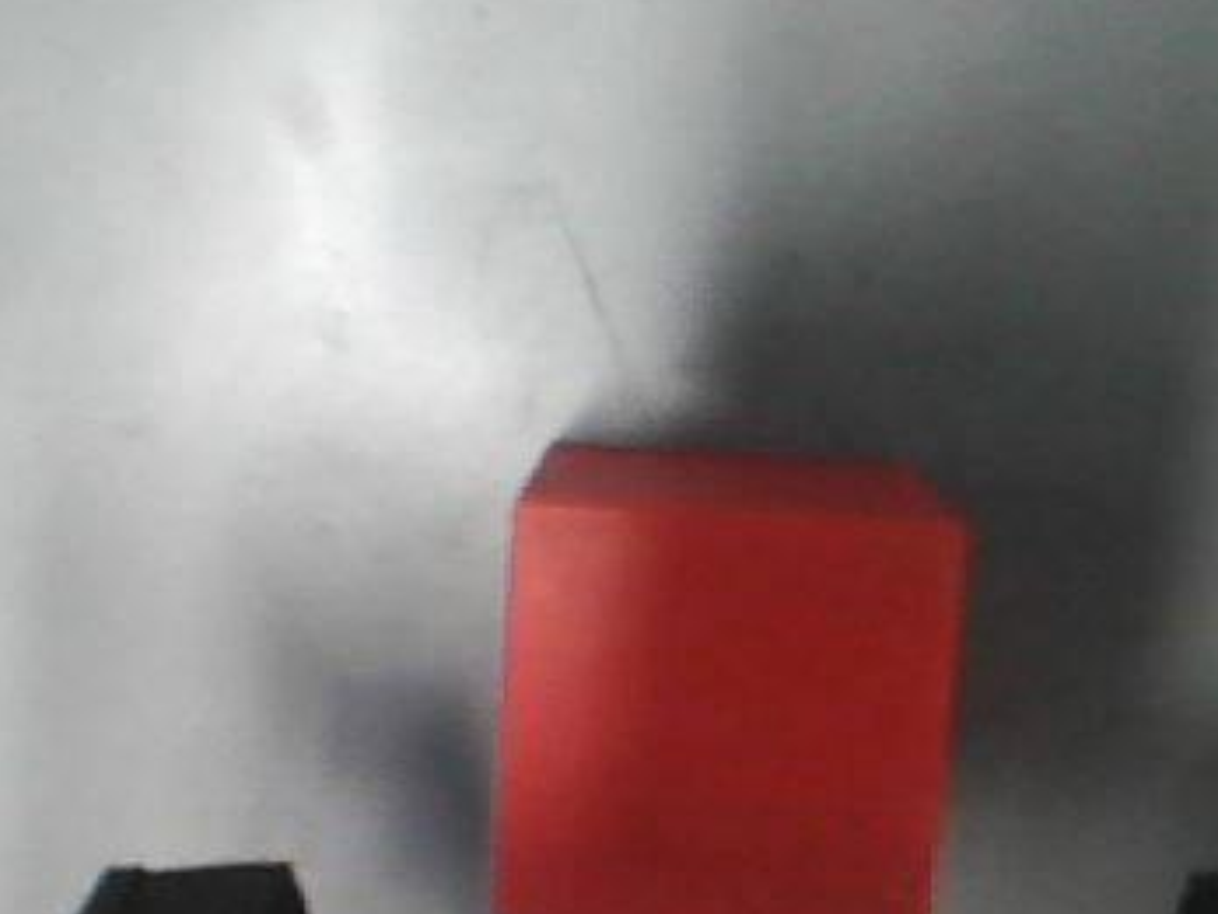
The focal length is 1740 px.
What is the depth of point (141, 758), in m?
0.175
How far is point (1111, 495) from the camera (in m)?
0.169
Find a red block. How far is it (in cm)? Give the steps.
Position in the image: (733, 625)
Edge pixels: (507, 683), (950, 711)
Span in the image = sqrt((950 - 507)**2 + (711 - 683)**2) = 444 px
Actual span ~ 3.5 cm
Depth = focal length * actual span / span in the image = 1740 * 3.5 / 444 = 13.7 cm
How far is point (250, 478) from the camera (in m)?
0.169
